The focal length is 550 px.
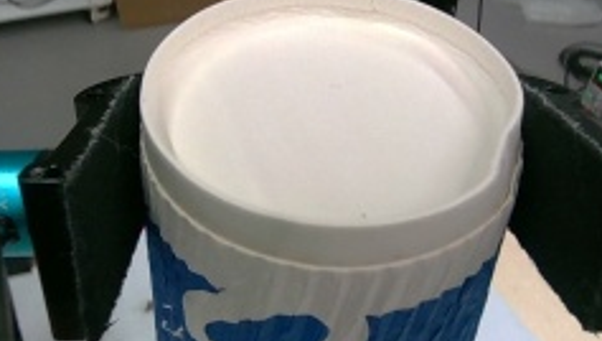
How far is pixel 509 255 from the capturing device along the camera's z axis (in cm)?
53.0

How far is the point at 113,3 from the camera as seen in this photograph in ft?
6.549

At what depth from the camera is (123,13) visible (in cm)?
193.1

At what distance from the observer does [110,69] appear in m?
1.762

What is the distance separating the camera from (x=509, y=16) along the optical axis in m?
2.097

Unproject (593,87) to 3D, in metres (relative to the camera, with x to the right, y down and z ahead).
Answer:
(0.866, -0.247, 1.663)

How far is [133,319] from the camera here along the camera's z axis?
468mm

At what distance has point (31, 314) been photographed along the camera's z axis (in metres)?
0.469

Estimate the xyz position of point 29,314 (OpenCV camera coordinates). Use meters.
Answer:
(-0.233, 0.123, 0.469)

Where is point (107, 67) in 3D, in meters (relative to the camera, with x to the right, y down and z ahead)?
(-0.637, -0.339, 1.776)

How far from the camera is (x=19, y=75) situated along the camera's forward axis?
5.661ft

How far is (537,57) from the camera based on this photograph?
6.273ft
